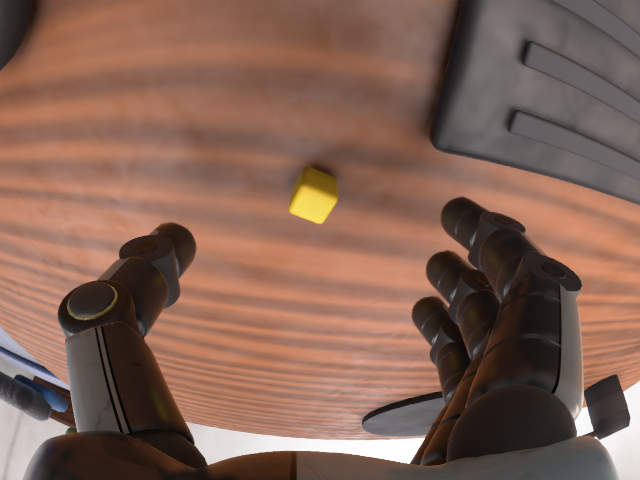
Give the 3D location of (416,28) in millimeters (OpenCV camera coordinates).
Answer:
(45, -99, 121)

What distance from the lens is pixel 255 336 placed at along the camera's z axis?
32.0 centimetres

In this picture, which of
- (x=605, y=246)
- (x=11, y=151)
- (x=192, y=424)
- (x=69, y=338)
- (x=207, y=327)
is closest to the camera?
(x=69, y=338)

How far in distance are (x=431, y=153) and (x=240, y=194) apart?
118 millimetres

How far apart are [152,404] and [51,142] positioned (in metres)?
0.210

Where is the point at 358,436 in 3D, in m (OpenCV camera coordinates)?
(0.097, 0.493, 0.690)

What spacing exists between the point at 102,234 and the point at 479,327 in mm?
272

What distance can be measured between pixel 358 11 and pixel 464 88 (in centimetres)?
6.0

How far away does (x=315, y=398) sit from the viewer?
46.1 centimetres

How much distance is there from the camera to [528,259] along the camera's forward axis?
0.087 m

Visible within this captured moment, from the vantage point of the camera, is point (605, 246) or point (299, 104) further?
point (605, 246)

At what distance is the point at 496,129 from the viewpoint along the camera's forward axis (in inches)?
5.35

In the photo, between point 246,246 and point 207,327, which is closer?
point 246,246

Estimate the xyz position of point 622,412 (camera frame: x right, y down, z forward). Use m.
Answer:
(0.740, 0.422, 0.439)

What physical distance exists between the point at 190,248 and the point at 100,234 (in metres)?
0.143

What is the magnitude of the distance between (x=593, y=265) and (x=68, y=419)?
332.0 centimetres

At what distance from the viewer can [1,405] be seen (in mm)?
1650

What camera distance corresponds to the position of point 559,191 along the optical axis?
6.98 inches

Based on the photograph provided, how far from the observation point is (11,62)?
0.377ft

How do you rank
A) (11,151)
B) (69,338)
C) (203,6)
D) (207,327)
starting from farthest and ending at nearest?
(207,327) → (11,151) → (203,6) → (69,338)

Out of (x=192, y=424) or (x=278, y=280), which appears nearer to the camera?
(x=278, y=280)

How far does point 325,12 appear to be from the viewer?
0.119m

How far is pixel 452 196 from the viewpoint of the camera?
188 mm
